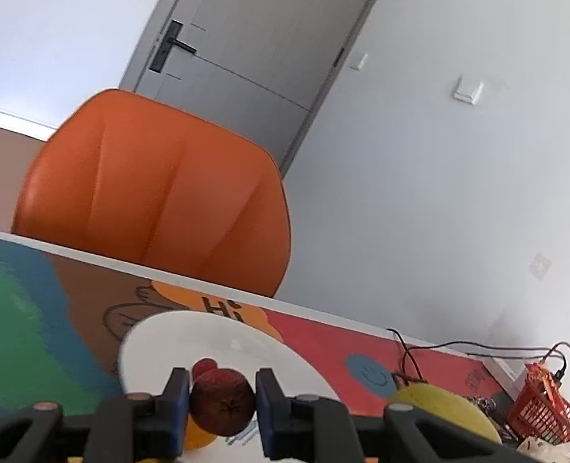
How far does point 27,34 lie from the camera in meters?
1.356

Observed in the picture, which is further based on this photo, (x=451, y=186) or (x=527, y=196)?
(x=451, y=186)

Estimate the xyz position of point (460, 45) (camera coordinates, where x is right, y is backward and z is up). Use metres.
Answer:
(0.643, -1.337, 0.671)

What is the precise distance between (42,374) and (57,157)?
0.420 m

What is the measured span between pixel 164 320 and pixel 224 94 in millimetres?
1637

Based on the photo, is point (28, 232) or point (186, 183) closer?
point (28, 232)

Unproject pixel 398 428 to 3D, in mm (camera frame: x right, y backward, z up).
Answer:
(26, -85, -42)

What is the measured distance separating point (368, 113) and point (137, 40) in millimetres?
985

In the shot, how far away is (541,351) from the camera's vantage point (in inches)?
32.97

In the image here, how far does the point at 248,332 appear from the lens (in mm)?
400

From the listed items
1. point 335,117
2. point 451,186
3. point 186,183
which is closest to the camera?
point 186,183

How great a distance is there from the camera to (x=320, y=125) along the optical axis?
1.958 metres

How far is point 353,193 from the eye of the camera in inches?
63.70

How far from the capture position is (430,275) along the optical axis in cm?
120.5

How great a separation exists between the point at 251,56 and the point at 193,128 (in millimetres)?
1188

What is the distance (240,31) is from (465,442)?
1892 mm

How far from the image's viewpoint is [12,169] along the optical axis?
1.449 m

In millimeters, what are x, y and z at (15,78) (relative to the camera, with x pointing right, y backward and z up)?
(-1059, -1411, 661)

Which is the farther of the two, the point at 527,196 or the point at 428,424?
the point at 527,196

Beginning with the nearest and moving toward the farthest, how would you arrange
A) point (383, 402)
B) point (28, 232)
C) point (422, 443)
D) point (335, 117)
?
point (422, 443) → point (383, 402) → point (28, 232) → point (335, 117)

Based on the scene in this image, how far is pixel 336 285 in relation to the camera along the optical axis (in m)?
1.533

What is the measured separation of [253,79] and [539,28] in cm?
122.4

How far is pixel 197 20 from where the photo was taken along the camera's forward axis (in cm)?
162.4
